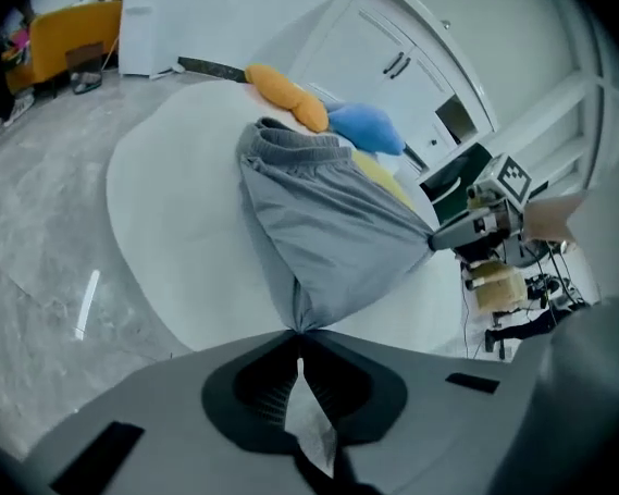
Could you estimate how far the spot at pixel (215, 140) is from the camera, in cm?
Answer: 17.5cm
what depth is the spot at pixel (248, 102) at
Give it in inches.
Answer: 10.8in
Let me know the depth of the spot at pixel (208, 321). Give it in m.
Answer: 0.124m
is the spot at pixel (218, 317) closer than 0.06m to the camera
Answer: nope
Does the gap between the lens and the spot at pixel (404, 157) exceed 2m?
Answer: nope
